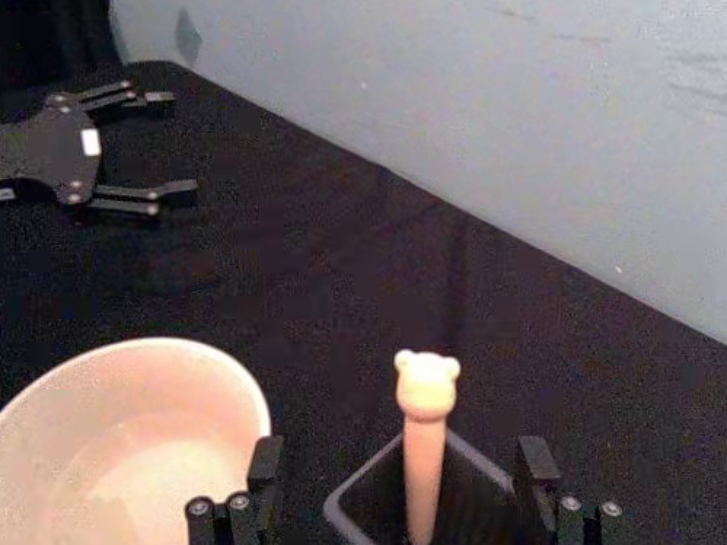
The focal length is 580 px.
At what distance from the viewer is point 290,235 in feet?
1.639

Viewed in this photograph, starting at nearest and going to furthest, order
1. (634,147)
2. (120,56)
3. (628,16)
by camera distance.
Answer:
(628,16), (634,147), (120,56)

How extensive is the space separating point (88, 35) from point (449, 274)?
751 millimetres

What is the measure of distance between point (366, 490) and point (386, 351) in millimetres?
198

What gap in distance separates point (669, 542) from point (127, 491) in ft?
0.936

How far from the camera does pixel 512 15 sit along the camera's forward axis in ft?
1.367

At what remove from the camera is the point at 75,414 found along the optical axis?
0.982ft

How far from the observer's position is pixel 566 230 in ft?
1.534

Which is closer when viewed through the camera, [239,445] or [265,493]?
[265,493]

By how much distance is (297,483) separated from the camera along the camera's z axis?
0.322m

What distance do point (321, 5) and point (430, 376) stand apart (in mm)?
486

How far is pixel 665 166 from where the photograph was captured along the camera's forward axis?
0.383m

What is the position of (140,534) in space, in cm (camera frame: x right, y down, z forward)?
(-11.1, 13.0, 28.6)

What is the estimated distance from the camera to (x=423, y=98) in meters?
0.516

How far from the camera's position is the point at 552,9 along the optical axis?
1.288ft

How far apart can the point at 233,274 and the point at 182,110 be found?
13.08 inches

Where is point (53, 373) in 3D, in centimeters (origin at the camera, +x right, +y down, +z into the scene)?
(-15.7, 5.1, 29.1)

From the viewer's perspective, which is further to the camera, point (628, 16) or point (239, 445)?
point (628, 16)

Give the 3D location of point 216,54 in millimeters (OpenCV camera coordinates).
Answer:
(-189, -281, 741)

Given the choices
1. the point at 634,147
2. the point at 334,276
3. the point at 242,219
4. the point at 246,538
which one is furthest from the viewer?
the point at 242,219

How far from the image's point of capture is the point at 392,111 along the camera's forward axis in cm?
55.2

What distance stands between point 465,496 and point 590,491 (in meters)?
0.149

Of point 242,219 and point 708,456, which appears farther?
point 242,219
